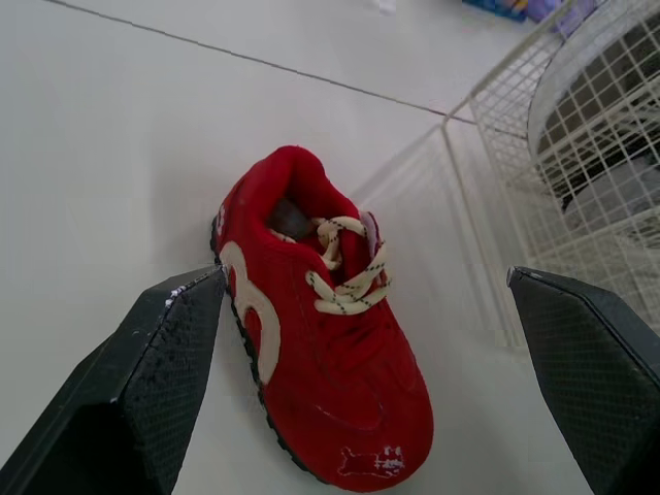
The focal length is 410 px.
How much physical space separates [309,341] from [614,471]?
0.384 feet

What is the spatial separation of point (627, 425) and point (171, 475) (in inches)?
2.94

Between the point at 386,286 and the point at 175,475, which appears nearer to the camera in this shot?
the point at 175,475

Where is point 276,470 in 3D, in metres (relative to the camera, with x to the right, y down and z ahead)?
(-0.026, 0.104, 0.186)

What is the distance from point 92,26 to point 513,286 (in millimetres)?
273

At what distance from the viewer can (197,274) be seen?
0.296 feet

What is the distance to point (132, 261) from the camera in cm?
19.4

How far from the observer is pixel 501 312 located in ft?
1.03

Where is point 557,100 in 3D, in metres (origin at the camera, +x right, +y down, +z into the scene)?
(0.158, -0.101, 0.287)

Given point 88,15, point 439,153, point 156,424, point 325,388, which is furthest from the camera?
point 439,153

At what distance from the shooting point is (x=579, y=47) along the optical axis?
0.888ft

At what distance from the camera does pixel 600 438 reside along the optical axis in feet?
0.22

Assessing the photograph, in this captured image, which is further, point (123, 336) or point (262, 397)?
point (262, 397)

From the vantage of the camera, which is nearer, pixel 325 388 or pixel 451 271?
pixel 325 388

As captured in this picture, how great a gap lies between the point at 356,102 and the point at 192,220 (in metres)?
0.19

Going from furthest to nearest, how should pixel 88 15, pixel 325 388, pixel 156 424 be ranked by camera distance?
pixel 88 15 > pixel 325 388 > pixel 156 424

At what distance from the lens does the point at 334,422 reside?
169 millimetres

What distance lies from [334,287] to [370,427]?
63 millimetres

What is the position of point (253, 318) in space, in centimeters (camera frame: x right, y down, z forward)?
(-3.5, 3.2, 17.6)

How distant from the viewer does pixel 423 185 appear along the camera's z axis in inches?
13.30

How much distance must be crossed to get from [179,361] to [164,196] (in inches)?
6.40

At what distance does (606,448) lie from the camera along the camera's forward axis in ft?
0.22

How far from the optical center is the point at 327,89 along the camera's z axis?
330mm
